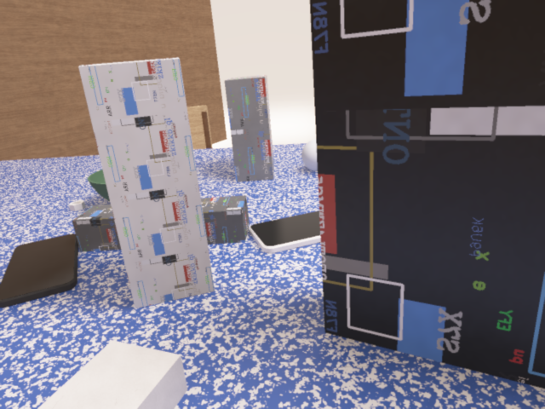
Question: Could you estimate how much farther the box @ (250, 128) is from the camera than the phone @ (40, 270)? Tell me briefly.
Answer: By about 245 millimeters.

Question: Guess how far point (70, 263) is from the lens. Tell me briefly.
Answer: About 413 millimeters.

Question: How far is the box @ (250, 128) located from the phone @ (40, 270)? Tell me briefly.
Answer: I'd say 371 millimeters.

